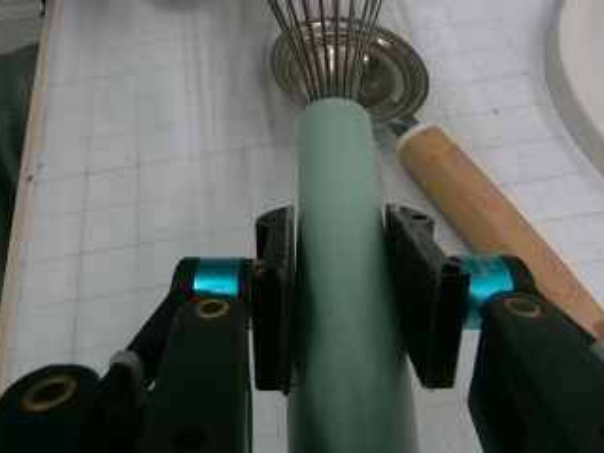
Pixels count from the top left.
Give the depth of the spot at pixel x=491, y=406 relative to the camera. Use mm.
Approximately 65 mm
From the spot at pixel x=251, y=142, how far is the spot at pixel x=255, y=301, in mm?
Approximately 128 mm
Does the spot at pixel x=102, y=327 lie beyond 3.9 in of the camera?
Yes
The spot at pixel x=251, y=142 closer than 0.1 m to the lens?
No
